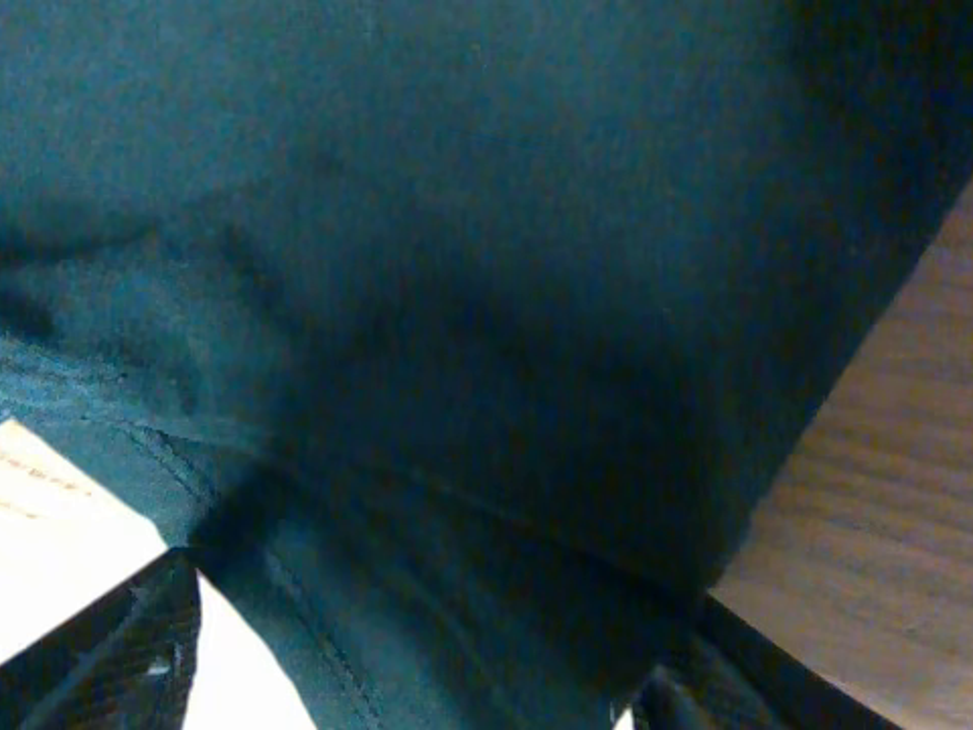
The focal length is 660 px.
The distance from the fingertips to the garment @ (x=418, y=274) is 47 mm.
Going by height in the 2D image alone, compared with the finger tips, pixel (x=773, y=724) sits lower.
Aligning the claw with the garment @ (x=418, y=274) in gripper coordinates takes 1 mm right and 44 mm up.
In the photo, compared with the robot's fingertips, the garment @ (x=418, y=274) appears higher.
